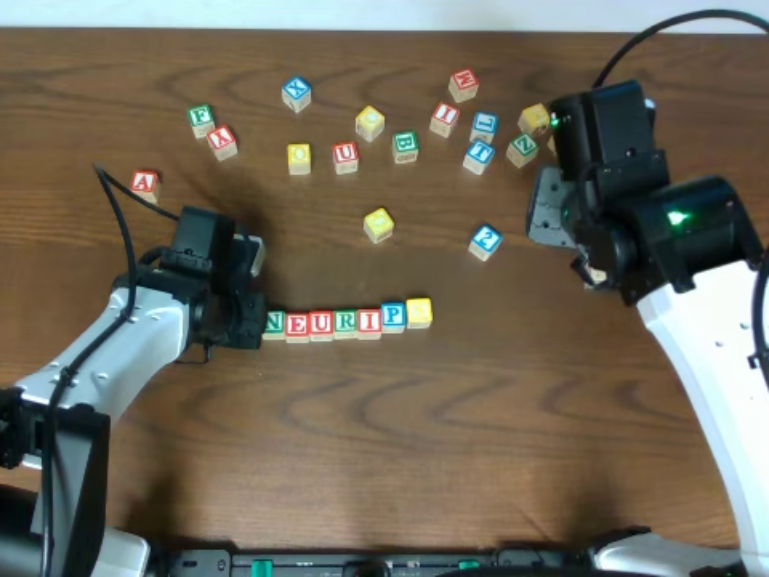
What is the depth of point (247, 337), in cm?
80.3
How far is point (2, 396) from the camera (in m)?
0.45
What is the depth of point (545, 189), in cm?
62.5
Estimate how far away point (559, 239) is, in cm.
63.1
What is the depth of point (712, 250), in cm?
43.7
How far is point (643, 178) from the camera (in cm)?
49.7
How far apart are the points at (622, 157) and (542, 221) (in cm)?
14.1
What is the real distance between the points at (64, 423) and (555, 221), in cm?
42.4
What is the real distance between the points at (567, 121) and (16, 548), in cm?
45.5
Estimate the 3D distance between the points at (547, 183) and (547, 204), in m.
0.02
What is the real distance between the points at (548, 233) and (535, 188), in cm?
4.4
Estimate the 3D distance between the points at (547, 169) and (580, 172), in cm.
10.4
